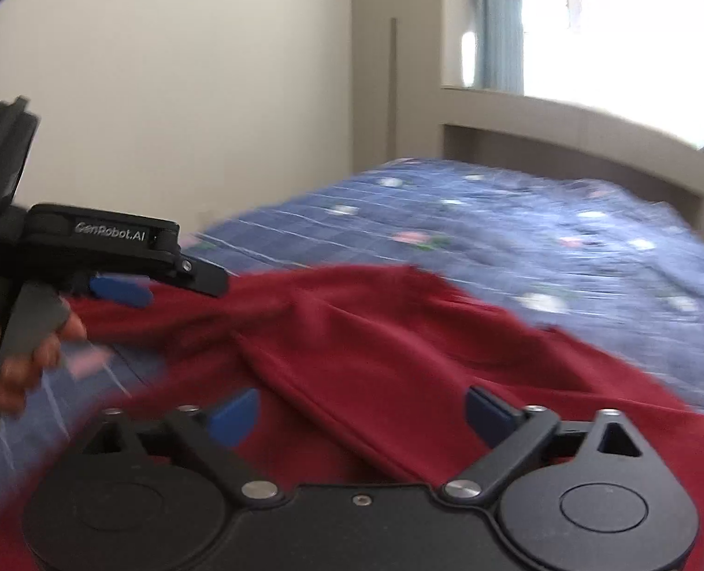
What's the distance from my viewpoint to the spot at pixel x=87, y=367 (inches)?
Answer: Roughly 9.7 in.
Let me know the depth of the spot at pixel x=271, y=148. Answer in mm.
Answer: Its depth is about 1451 mm.
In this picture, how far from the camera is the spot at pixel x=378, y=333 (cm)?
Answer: I'd estimate 25.2 cm.
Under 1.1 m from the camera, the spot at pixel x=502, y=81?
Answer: Nope.
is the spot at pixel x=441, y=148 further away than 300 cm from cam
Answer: Nope.
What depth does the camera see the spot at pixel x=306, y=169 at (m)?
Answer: It's about 1.661 m away.
